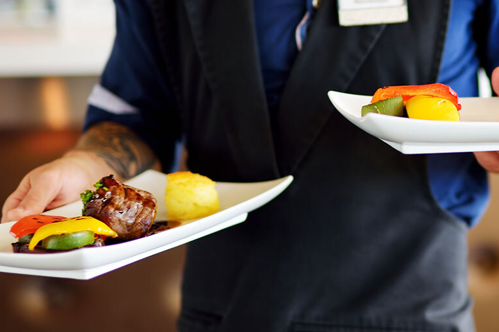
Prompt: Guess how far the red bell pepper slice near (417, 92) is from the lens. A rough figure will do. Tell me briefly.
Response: Roughly 4 feet.

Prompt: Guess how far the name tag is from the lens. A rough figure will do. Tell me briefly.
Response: Roughly 4 feet.

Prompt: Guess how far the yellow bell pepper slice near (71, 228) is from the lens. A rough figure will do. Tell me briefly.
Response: Roughly 3 feet.

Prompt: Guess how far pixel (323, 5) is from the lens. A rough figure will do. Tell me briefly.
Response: Roughly 4 feet.

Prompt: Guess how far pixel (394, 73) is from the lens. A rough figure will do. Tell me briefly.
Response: Roughly 4 feet.

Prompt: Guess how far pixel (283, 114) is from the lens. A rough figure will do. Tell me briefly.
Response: Roughly 4 feet.

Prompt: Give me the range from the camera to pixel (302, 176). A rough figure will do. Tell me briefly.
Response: Close to 4 feet.

